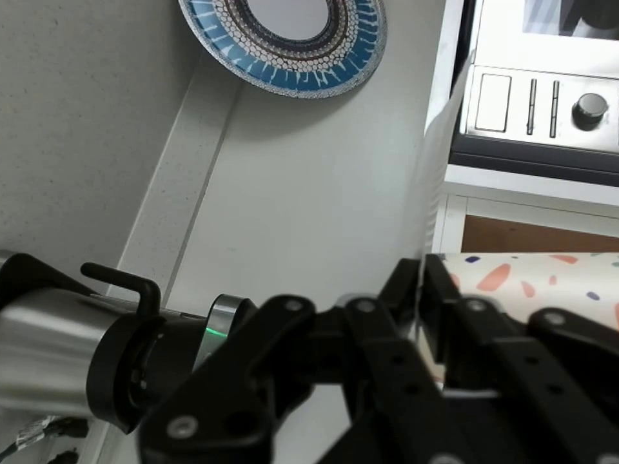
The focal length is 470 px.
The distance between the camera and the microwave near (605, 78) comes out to 0.460 m.
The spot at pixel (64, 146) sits 0.673 m from the camera.
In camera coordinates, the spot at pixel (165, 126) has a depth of 0.906 m.
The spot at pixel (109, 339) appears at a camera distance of 0.539 m.
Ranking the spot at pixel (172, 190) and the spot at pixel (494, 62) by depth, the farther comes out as the spot at pixel (172, 190).
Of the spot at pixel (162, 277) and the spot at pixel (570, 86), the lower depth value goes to the spot at pixel (570, 86).
